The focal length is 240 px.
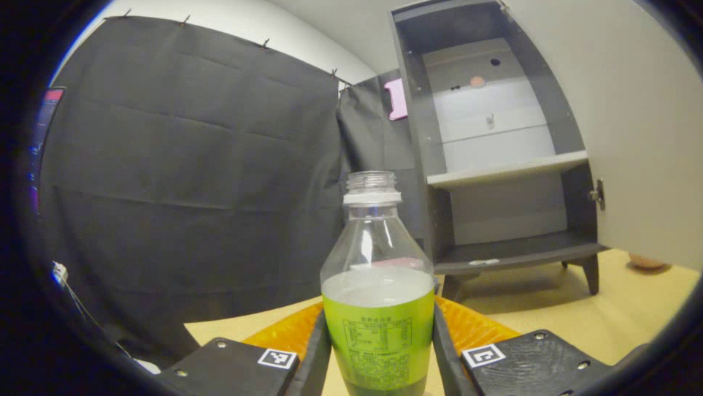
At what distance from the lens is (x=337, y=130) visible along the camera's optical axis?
1.472m

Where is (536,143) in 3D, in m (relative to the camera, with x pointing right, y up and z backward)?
(0.583, 0.182, -0.551)

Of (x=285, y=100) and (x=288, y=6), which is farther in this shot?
(x=288, y=6)

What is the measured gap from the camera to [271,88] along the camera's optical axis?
1126 millimetres

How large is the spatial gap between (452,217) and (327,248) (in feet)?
2.350

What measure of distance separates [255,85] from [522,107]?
49.16 inches

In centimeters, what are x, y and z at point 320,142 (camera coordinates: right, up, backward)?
(-18.6, 36.8, -134.4)

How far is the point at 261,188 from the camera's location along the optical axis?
1.038m

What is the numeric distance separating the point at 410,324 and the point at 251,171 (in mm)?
1054

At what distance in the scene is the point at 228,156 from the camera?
0.930 metres

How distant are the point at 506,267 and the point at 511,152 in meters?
0.437

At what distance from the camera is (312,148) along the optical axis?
1284mm

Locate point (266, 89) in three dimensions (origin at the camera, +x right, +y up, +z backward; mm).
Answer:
(-483, 662, -1102)

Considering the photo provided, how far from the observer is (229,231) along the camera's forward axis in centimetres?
89.5

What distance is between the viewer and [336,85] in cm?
155.0

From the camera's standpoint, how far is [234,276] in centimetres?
86.6

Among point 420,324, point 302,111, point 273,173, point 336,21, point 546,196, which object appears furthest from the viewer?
point 336,21

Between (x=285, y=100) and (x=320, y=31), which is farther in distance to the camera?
(x=320, y=31)

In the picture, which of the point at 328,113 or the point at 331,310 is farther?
the point at 328,113

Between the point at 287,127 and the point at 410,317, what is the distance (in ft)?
4.106

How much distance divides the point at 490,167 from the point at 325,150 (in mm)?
1078

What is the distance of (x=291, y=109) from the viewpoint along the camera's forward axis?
1.216 metres

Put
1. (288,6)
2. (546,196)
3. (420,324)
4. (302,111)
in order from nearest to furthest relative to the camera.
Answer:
(420,324) < (546,196) < (302,111) < (288,6)
